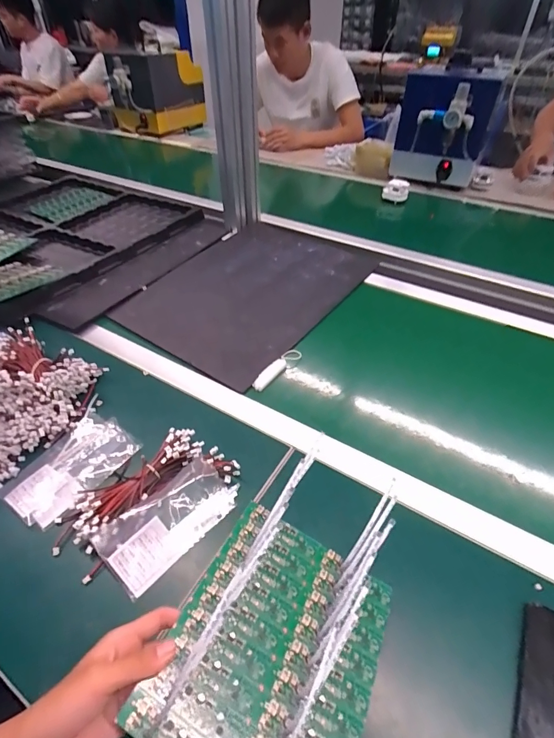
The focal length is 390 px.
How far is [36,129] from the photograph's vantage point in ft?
5.453

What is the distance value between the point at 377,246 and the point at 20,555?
0.828 meters

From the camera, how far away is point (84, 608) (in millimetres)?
396

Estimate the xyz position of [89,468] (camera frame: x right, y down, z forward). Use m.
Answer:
(-0.240, 0.127, 0.492)

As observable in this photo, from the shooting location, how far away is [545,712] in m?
0.320

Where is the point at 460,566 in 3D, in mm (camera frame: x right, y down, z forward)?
(199, 214, 417)

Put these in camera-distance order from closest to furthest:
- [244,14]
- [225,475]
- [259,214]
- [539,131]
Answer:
[225,475]
[244,14]
[259,214]
[539,131]

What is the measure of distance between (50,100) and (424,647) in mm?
2333

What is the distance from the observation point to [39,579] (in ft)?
1.330

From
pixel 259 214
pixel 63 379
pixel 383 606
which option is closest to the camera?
pixel 383 606

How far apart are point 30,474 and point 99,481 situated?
91 millimetres

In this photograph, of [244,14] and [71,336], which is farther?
[244,14]

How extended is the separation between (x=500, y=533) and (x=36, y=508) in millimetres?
529

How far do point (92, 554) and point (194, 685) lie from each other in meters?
0.189

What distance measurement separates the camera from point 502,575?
40.0cm

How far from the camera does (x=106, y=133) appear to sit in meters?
1.613

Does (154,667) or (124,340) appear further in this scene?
(124,340)

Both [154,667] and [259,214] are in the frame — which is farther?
[259,214]

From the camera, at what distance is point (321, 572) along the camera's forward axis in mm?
375

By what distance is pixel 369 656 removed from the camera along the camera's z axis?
1.107ft

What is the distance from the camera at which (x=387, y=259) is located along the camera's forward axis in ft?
2.769

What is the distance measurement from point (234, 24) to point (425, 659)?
1.062 metres

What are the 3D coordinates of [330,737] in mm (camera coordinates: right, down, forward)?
(40, 280, 292)
